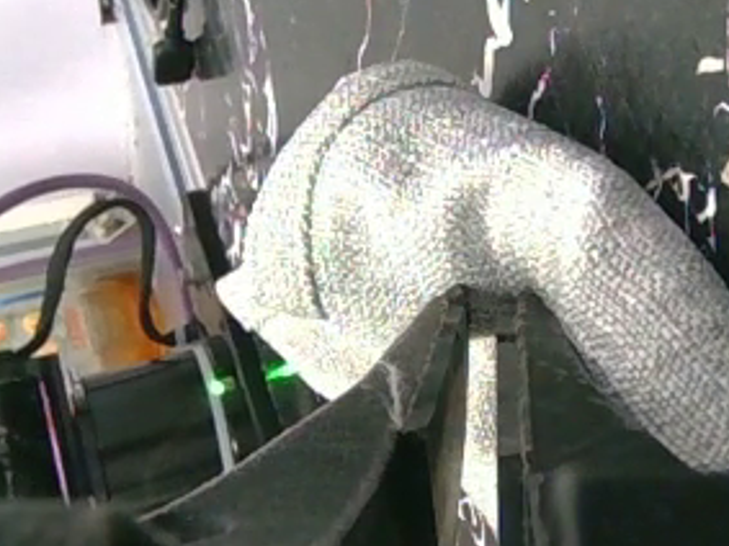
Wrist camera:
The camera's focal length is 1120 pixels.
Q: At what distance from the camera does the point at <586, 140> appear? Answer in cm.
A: 14.9 cm.
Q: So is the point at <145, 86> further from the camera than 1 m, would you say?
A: Nope.
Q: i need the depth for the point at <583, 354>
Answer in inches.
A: 5.2 in.
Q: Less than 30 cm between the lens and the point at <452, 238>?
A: Yep.
